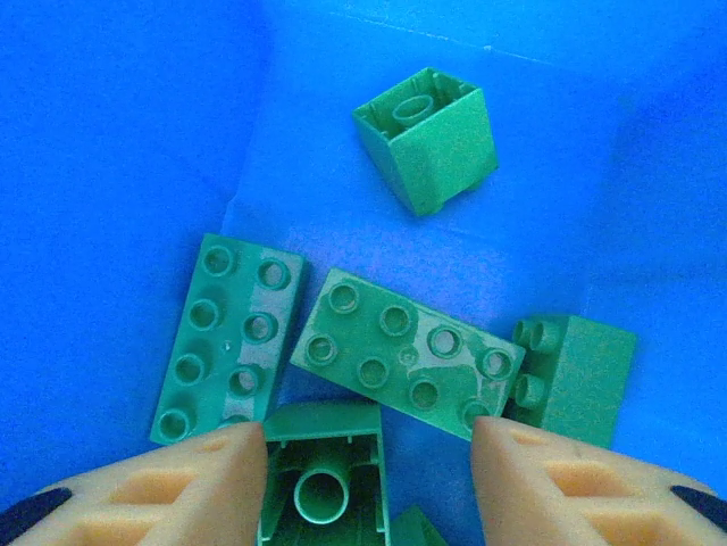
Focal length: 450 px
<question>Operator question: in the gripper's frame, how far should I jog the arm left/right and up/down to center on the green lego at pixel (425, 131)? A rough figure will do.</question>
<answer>2 centimeters right / 5 centimeters up.</answer>
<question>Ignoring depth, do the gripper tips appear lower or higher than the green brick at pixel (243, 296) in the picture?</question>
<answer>Lower.</answer>
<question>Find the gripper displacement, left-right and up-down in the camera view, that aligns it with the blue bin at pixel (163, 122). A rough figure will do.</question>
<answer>5 centimeters left / 6 centimeters up.</answer>
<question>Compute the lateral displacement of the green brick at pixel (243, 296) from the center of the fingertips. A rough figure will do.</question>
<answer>4 centimeters left.</answer>
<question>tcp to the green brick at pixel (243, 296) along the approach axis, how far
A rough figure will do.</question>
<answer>~5 centimeters.</answer>
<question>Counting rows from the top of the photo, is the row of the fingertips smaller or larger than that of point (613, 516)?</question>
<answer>Smaller.</answer>
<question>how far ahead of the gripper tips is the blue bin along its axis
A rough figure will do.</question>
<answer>~4 centimeters.</answer>
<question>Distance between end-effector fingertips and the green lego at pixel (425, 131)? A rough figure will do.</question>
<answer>~8 centimeters.</answer>
